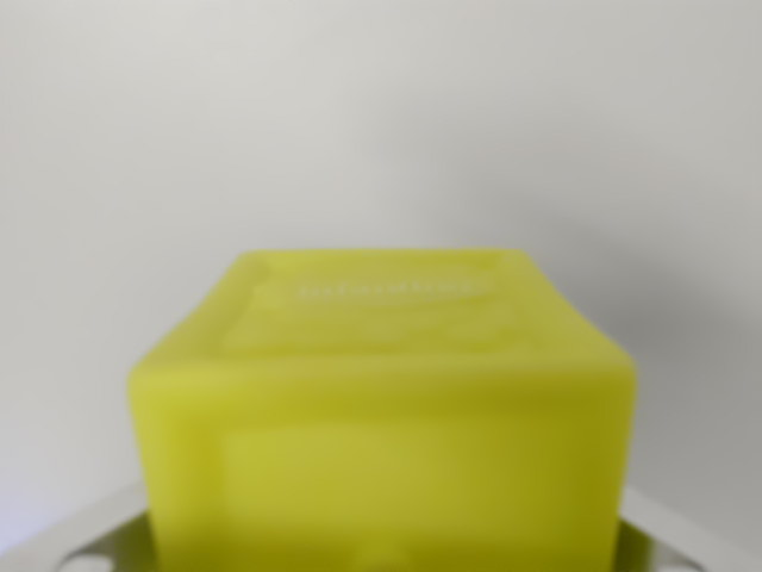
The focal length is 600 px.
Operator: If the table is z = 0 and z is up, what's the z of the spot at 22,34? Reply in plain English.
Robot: Its height is 0.000 m.
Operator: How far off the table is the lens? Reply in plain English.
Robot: The camera is at 0.328 m.
